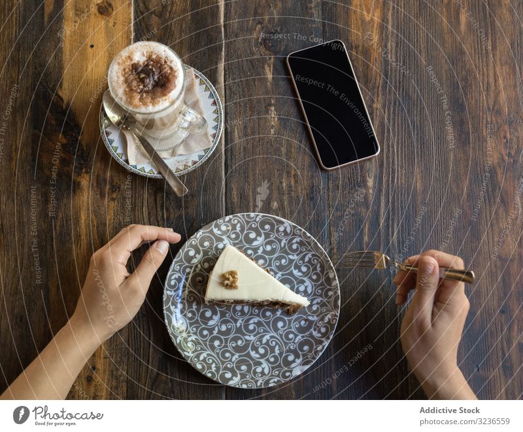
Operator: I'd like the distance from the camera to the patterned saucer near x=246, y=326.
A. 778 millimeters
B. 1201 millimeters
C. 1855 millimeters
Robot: A
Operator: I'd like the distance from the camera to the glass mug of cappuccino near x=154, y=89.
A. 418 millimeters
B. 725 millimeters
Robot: B
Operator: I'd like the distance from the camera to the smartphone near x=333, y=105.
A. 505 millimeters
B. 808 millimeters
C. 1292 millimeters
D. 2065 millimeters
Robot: B
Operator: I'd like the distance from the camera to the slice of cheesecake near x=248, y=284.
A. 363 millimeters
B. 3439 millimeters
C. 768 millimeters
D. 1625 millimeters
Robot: C
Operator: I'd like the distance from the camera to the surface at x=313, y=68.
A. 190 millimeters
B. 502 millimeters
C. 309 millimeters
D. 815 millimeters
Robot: D
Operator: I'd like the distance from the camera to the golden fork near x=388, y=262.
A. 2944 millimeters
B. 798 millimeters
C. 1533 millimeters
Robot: B
